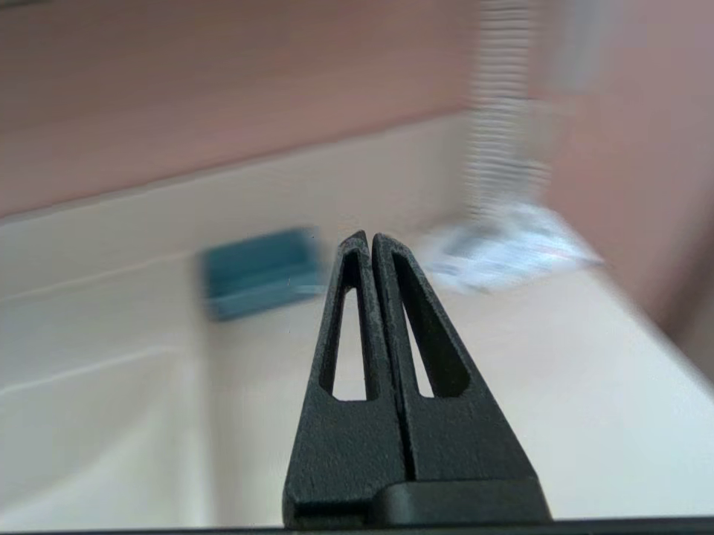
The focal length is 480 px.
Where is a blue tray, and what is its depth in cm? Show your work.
Location: (259, 271)
Edge pixels: (253, 238), (270, 309)
Apparent span = √((270 − 253)² + (309 − 238)²) = 73 px
Actual span ≈ 7.6 cm
Depth = focal length × actual span / apparent span = 480 × 7.6 / 73 = 50.0 cm
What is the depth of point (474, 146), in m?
0.50
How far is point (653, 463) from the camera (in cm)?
35.3
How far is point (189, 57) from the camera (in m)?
0.38
